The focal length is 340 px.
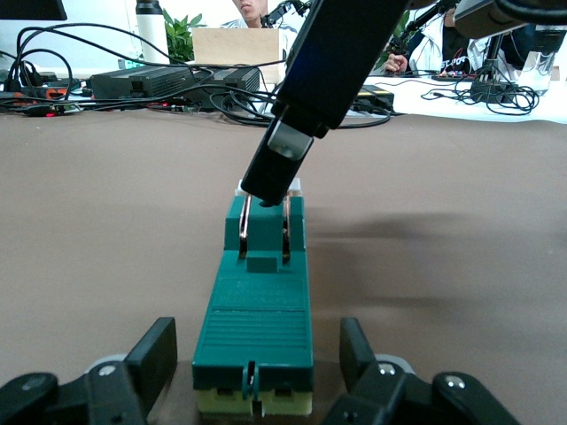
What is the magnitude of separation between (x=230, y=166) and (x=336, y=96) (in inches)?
9.55

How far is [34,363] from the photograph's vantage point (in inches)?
5.98

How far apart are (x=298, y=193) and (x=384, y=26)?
0.315ft

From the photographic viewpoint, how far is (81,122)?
1.769 feet

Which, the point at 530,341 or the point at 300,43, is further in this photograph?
the point at 530,341

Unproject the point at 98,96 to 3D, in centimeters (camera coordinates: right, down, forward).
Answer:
(-36.7, -23.6, 66.7)

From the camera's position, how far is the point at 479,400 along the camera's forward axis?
0.310ft

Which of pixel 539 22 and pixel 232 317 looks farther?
pixel 539 22

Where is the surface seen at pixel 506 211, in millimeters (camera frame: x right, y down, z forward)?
(186, -4, 288)

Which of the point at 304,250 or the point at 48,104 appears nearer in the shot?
the point at 304,250

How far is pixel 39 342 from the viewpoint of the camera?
0.533 ft

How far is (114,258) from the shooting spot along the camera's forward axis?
223 mm

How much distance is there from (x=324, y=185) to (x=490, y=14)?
0.583 ft

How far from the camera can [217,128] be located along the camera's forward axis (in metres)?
0.51

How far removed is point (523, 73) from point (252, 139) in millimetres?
809

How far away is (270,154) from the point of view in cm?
15.9

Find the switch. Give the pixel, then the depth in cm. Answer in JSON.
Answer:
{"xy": [257, 309], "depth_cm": 14.3}

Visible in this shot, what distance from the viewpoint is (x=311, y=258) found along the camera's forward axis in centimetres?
22.6
